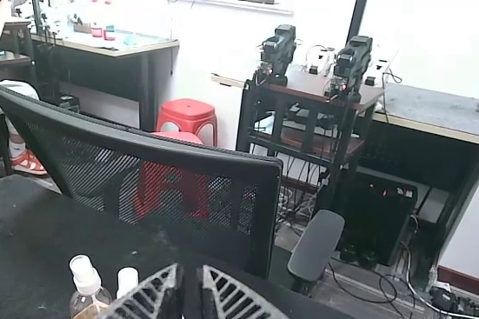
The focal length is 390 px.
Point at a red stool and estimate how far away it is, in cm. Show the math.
Position in the image: (189, 115)
Endpoints: (160, 111), (216, 126)
Span in pixels = √((216 - 160)² + (126 - 111)²) = 58 px
Physical span ≈ 28.8 cm
Distance from the camera = focal length · physical span / span in pixels = 390 · 28.8 / 58 = 193.7 cm
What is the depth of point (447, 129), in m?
1.10
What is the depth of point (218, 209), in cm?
50.6
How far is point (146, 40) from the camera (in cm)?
192.4
